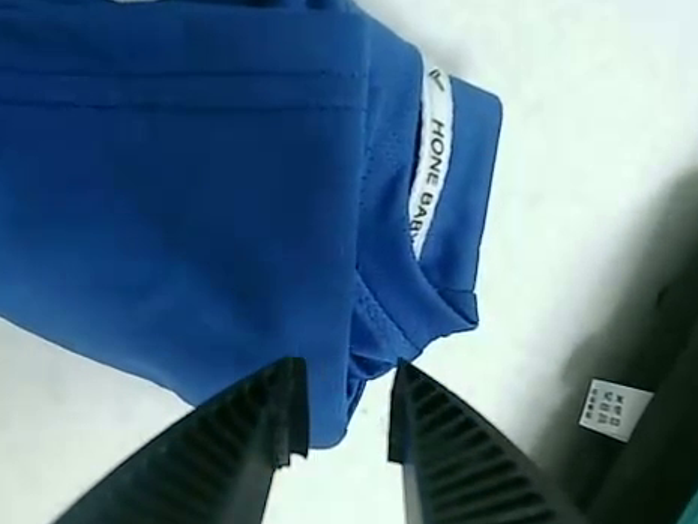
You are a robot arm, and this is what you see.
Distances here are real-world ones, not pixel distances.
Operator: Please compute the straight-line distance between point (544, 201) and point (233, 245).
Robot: roughly 0.093m
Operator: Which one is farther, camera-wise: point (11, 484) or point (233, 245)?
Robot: point (11, 484)
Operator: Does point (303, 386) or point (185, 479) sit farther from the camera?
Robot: point (303, 386)
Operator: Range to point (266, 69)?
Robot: roughly 0.128m
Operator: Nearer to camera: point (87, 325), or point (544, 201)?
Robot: point (87, 325)
